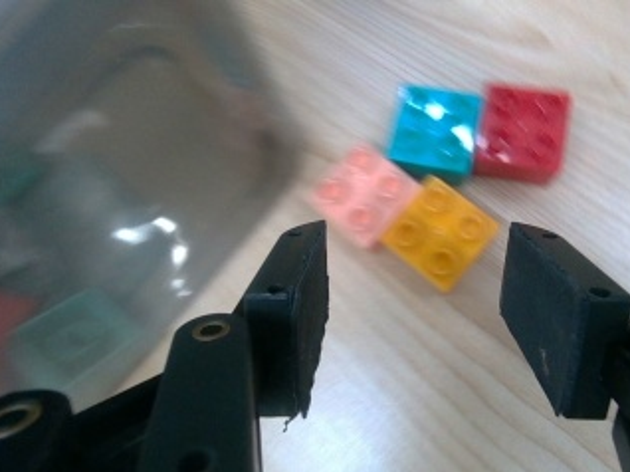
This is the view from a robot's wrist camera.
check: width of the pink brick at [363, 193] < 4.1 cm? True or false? true
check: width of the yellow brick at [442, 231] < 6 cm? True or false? true
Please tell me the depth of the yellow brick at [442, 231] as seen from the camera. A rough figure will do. 16 cm
